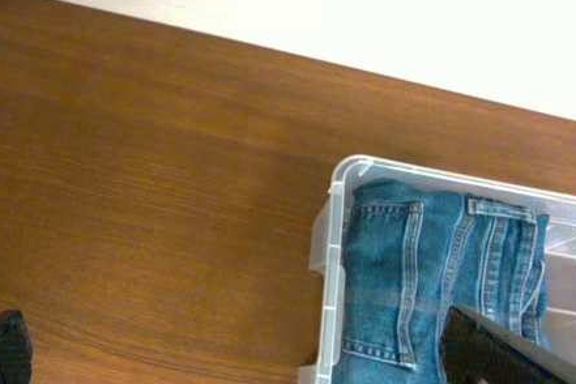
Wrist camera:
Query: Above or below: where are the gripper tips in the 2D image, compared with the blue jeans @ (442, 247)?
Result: The gripper tips appear below the blue jeans @ (442, 247) in the 2D image.
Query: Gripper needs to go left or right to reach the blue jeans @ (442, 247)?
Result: Right, that's it.
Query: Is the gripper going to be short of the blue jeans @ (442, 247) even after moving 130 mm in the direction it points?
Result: yes
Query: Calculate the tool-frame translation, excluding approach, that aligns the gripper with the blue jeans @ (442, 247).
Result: Go 185 mm right and 150 mm down.
